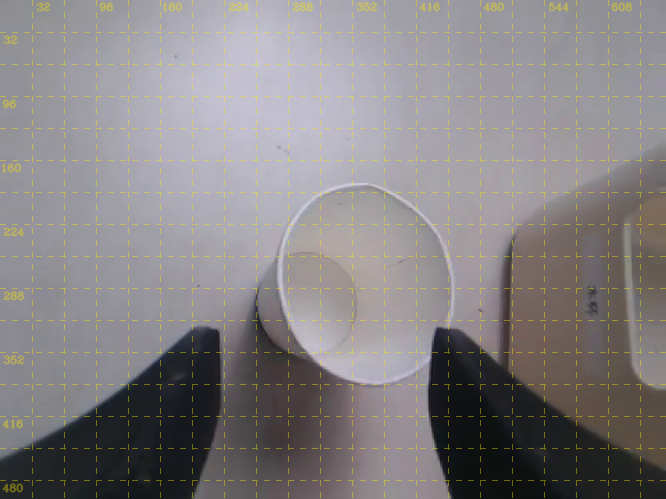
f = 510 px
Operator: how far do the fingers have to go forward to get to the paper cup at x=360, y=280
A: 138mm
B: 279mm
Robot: A
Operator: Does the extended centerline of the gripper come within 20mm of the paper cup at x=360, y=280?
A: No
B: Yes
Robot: A
